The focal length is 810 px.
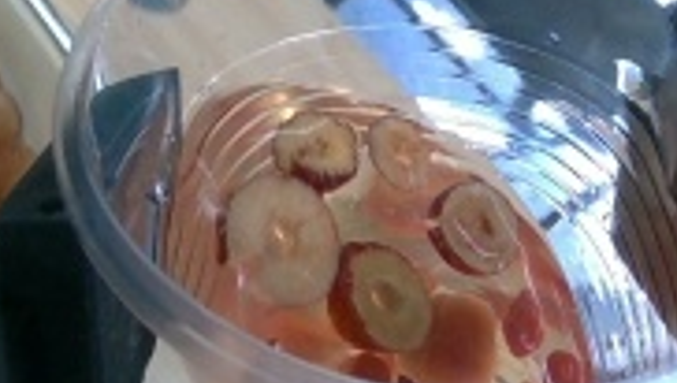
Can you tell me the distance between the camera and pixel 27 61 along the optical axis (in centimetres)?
17.9

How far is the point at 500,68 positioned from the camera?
13.4cm

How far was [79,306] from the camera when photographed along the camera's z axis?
7.6 cm

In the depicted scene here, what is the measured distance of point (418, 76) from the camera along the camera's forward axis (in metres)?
0.137

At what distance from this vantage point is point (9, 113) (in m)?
0.167

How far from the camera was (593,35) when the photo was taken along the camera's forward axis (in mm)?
120
